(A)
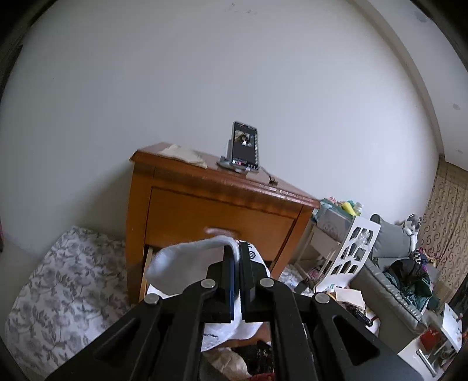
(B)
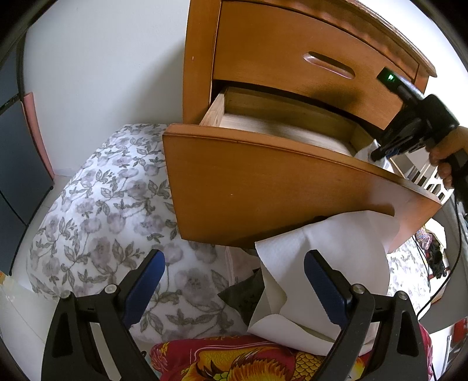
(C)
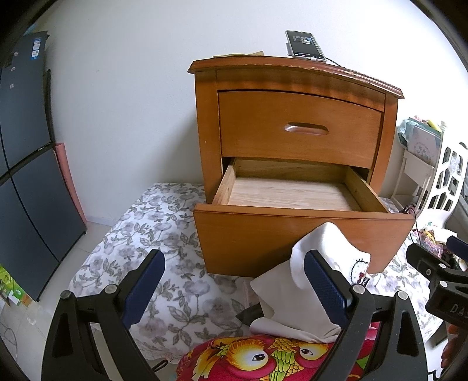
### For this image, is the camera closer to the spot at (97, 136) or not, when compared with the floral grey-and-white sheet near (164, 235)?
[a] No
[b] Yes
[a]

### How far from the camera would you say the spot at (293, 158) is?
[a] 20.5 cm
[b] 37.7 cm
[b]

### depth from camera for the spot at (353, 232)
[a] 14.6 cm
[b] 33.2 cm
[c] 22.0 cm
[c]

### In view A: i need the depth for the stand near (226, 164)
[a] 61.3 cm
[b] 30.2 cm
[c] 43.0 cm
[c]

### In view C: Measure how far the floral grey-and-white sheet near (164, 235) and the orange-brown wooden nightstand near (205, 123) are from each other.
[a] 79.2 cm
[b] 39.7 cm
[b]

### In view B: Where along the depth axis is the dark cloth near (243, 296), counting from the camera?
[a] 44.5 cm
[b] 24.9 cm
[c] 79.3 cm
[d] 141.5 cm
[b]

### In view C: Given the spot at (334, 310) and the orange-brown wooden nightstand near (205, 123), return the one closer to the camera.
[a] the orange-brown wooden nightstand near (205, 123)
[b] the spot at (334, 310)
[b]

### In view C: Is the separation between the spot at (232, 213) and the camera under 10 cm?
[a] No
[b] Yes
[a]

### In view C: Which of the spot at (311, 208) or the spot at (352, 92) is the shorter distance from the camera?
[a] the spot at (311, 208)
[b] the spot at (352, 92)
[b]

